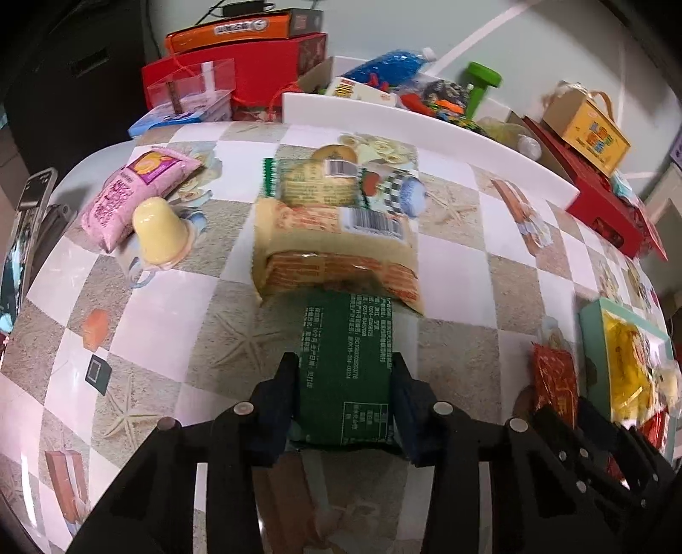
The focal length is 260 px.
Which is at a greater distance from the camera, the spot at column 353, row 407 or the spot at column 203, row 289? Format: JSON
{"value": "spot at column 203, row 289"}
how far the spot at column 353, row 407 from the spot at column 226, row 331
Answer in millimeters. Format: JSON
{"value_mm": 79}
depth from camera for the spot at column 496, row 172
Answer in millimeters. Format: JSON
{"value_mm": 246}
closest to cam between the spot at column 226, row 331 and the spot at column 359, row 407? Format: JSON
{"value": "spot at column 359, row 407"}
Check which of the spot at column 442, row 393 and the spot at column 306, row 515 is farther from the camera. Format: JSON
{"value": "spot at column 442, row 393"}
how far away is the spot at column 203, row 289 from the spot at column 442, row 393
Answer in millimeters. Format: JSON
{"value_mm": 150}
